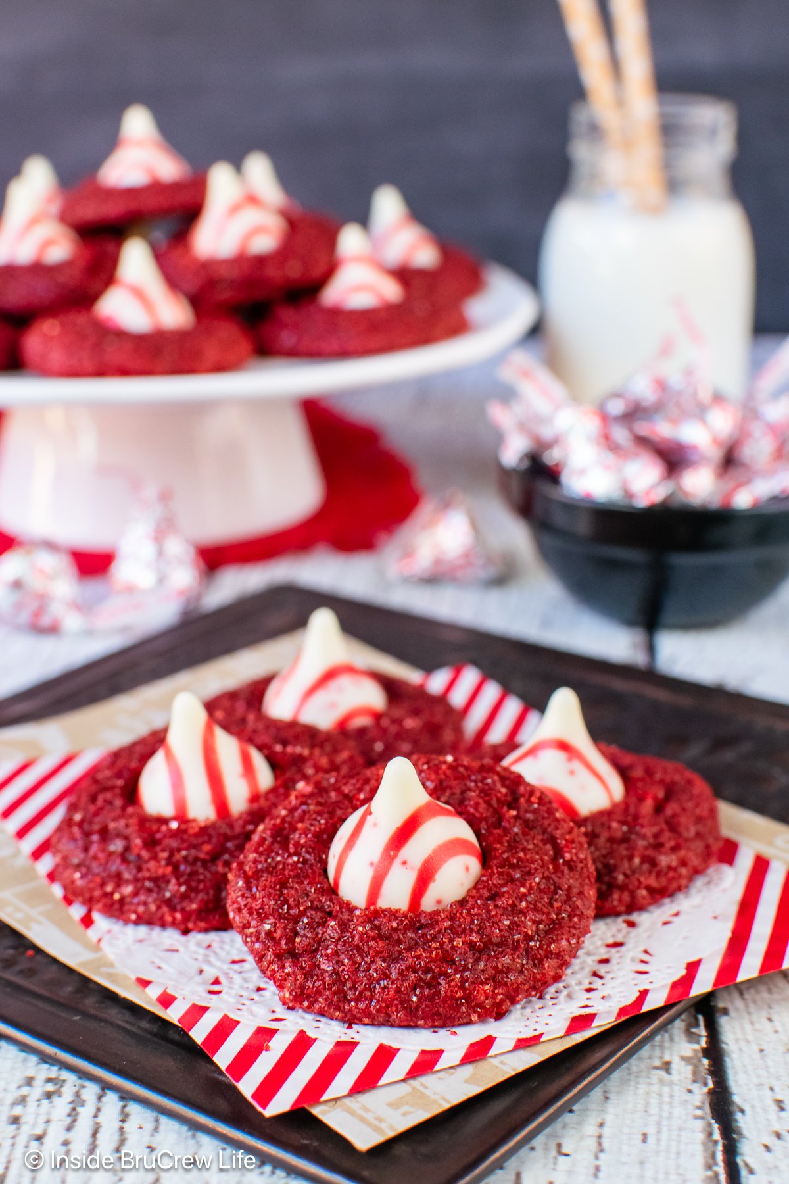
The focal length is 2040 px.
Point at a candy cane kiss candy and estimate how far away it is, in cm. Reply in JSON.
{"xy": [404, 849], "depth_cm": 32.1}
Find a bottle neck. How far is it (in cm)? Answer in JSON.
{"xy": [682, 150], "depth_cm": 52.6}
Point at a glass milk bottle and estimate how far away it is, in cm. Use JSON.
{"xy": [648, 256], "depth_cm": 53.0}
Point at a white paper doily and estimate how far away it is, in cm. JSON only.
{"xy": [578, 992], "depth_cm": 32.0}
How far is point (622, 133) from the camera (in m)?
0.515
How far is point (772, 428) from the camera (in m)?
0.440
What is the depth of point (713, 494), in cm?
43.1
